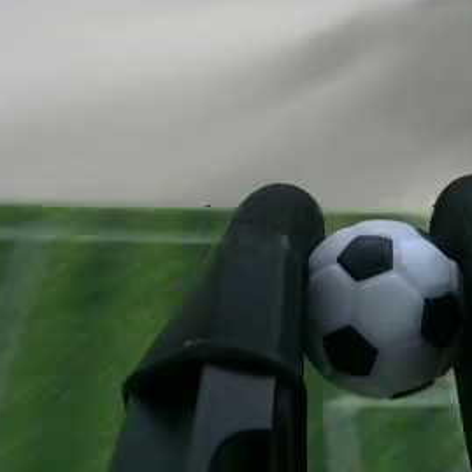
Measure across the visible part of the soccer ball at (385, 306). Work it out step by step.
Physical size ≈ 2.1 cm
Edges: (385, 220), (385, 399)
Size in pixels = 399 − 220 = 179 px
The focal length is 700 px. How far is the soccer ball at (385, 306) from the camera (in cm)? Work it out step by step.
Depth = focal length × physical size / size in pixels = 700 × 2.1 / 179 = 8.2 cm
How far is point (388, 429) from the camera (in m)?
0.147
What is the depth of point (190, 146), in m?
0.221
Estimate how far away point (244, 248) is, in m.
0.076
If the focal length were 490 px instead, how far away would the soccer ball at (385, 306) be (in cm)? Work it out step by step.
Depth = focal length × physical size / size in pixels = 490 × 2.1 / 179 = 5.7 cm
